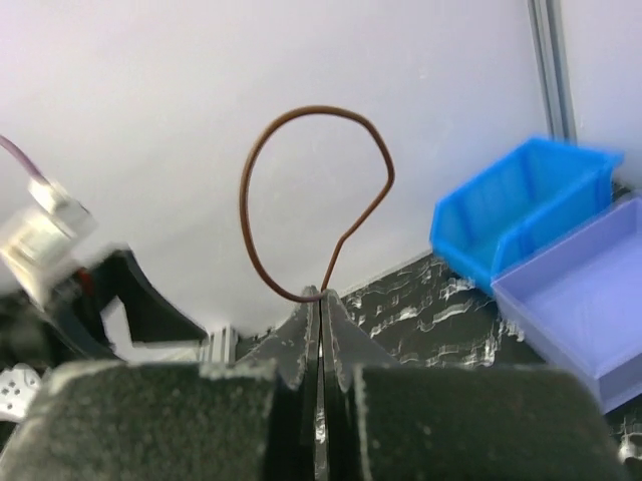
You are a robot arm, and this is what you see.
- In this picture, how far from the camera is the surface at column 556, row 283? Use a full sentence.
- From where the picture was taken, the surface at column 556, row 283 is about 53.9 cm away.
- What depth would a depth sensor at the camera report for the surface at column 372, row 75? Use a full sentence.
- The camera is separated from the surface at column 372, row 75 by 59.8 cm.
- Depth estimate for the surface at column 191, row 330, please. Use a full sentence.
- In this image, the depth of the surface at column 191, row 330 is roughly 38.8 cm.
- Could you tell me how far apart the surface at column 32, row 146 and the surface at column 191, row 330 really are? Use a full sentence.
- The estimated distance from the surface at column 191, row 330 to the surface at column 32, row 146 is 42.8 cm.
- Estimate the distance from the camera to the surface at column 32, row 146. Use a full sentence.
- The surface at column 32, row 146 sits 58.0 cm from the camera.
